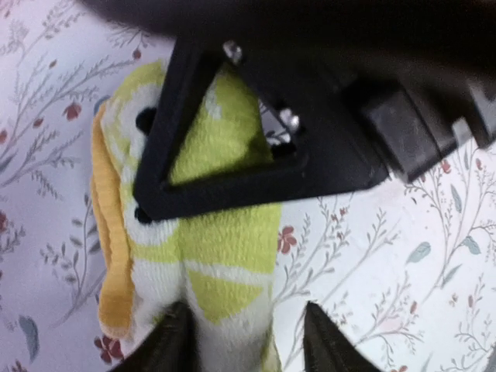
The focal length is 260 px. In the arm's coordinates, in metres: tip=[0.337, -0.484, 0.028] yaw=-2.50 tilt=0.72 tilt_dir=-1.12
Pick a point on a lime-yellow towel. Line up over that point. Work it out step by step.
Lime-yellow towel: pixel (225, 256)
Going straight down, the gripper lands at: (246, 315)
Offset right in the picture ≈ -0.011 m
Offset up in the picture ≈ 0.024 m
Picture right, in the arm's axes = (cos(yaw), sin(yaw)) = (cos(-2.50), sin(-2.50)) = (-0.801, -0.598)
Picture up, in the arm's axes = (-sin(yaw), cos(yaw)) = (0.598, -0.801)
Move = offset right * picture right + offset up * picture up = -0.011 * (-0.801, -0.598) + 0.024 * (0.598, -0.801) = (0.023, -0.013) m
New position = tip + move = (0.337, -0.484) + (0.023, -0.013) = (0.360, -0.497) m
Distance to move = sqrt(0.023^2 + (-0.013)^2) = 0.026 m
Lined up to begin with (within 0.02 m)? 0.026 >= 0.02, so no
